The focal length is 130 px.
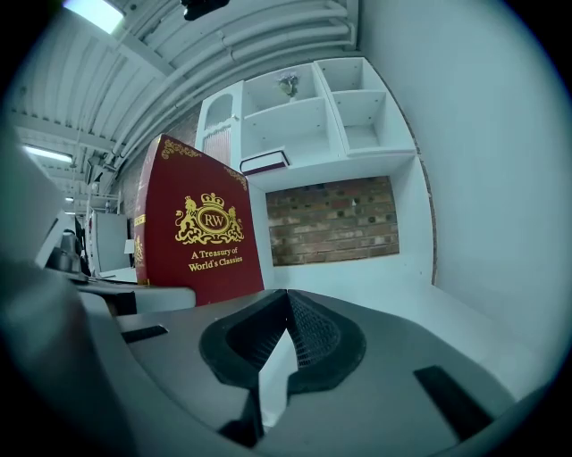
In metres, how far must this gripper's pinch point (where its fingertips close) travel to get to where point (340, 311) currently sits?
0.05

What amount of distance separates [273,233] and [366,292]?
2.059 ft

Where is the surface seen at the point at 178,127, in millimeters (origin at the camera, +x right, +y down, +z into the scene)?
(-1271, -1146, 1113)

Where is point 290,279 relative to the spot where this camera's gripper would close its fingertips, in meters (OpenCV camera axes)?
(0.028, 0.250, 0.607)

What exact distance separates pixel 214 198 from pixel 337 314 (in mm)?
195

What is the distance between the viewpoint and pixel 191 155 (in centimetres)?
14.7

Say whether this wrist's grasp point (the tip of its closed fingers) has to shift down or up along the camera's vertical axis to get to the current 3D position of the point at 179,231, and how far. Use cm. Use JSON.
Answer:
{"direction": "up", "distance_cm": 4.6}

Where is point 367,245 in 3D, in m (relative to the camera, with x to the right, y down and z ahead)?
(0.456, 0.119, 0.695)

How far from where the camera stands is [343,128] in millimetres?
426

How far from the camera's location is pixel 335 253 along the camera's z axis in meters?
0.74

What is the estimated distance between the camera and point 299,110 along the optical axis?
1.693 feet

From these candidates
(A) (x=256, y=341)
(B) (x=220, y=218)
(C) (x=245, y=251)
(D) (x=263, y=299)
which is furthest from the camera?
(C) (x=245, y=251)

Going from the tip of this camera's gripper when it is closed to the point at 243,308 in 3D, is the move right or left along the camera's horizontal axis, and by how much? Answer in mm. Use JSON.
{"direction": "left", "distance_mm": 19}

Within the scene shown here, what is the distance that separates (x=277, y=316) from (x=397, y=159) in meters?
0.65

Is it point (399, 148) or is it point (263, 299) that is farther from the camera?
point (399, 148)

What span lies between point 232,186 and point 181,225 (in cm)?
11.2

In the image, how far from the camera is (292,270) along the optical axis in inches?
28.12

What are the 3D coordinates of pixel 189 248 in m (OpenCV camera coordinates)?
(-0.112, 0.027, 0.134)

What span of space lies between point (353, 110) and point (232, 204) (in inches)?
29.32

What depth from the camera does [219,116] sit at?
0.58m

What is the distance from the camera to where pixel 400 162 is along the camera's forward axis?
0.45 metres

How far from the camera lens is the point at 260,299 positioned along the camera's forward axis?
0.09 metres

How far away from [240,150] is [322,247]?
64.5 cm

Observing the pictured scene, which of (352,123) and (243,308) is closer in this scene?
(243,308)

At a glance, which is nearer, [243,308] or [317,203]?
[243,308]

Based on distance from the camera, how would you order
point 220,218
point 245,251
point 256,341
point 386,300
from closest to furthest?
point 256,341, point 220,218, point 245,251, point 386,300

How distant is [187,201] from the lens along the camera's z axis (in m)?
0.14
